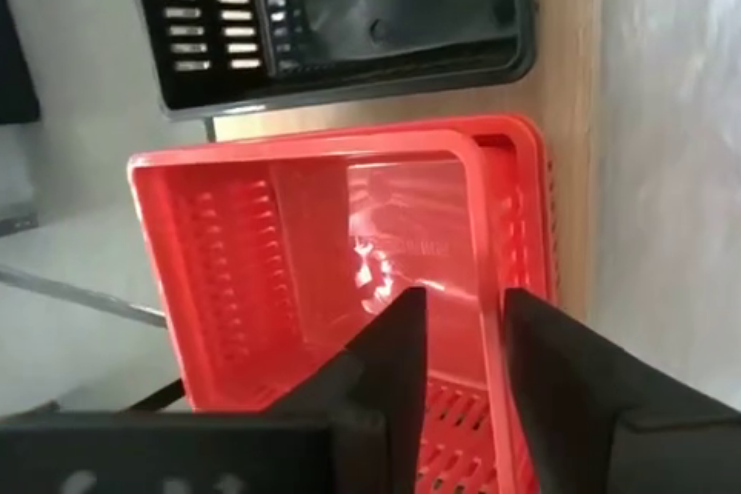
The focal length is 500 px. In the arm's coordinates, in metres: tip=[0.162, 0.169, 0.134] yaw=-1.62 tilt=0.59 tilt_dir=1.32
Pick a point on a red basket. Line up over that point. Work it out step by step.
Red basket: at (309, 279)
Where the gripper would land: (525, 266)
Offset right in the picture ≈ -0.138 m
Offset up in the picture ≈ -0.046 m
Picture right, in the arm's axes = (cos(yaw), sin(yaw)) = (cos(-1.62), sin(-1.62)) = (-0.049, -0.999)
Picture up, in the arm's axes = (-sin(yaw), cos(yaw)) = (0.999, -0.049)
Move = offset right × picture right + offset up × picture up = -0.138 × (-0.049, -0.999) + (-0.046) × (0.999, -0.049) = (-0.039, 0.140) m
Target = tip + move = (0.162, 0.169) + (-0.039, 0.140) = (0.123, 0.309) m
Distance to move = √((-0.039)² + 0.140²) = 0.145 m
Already lined up (within 0.02 m)? 0.145 ≥ 0.02, so no
